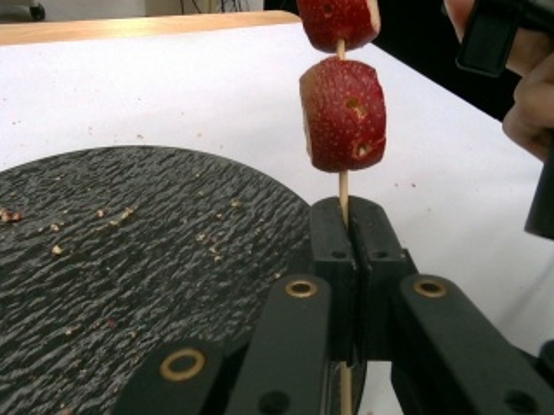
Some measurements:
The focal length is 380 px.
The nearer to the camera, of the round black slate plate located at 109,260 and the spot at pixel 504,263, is the round black slate plate located at 109,260.
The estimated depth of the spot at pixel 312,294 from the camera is 0.070m.
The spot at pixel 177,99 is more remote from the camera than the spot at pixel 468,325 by 0.264m.
